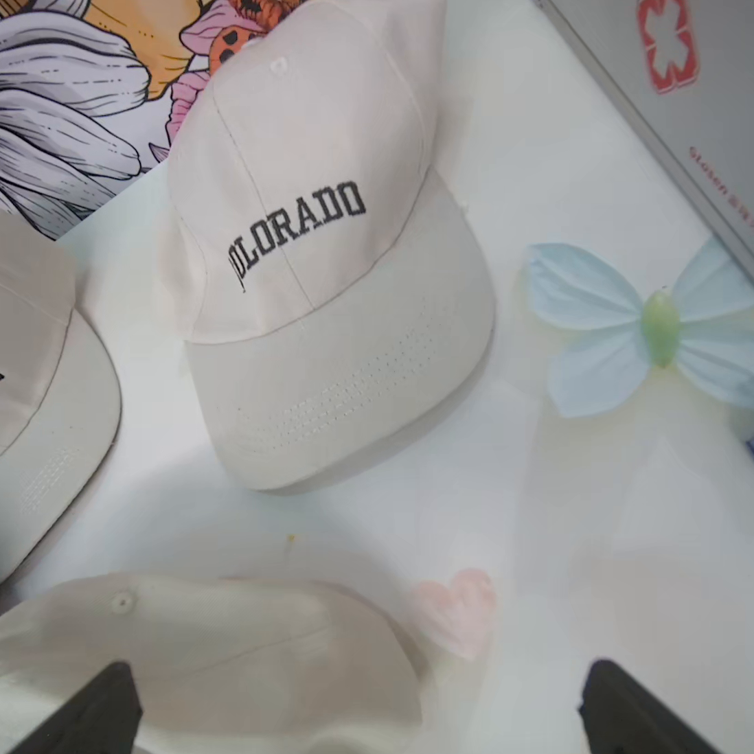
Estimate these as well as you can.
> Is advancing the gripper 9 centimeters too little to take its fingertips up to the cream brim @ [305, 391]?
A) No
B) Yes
B
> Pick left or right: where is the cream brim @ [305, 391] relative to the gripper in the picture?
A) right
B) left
B
